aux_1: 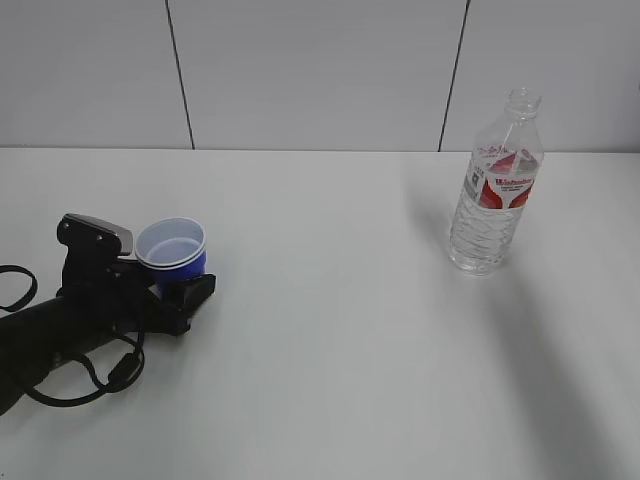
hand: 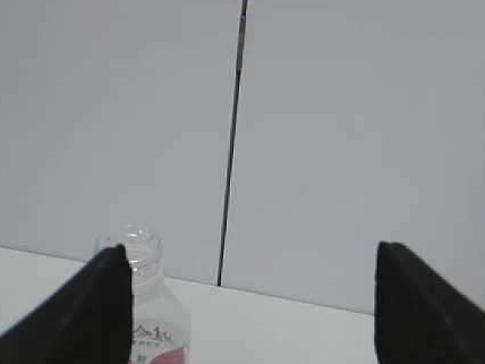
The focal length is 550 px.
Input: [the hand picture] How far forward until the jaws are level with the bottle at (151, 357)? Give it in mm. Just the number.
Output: 101
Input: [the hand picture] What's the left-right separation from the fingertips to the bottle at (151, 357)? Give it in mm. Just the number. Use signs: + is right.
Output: -46
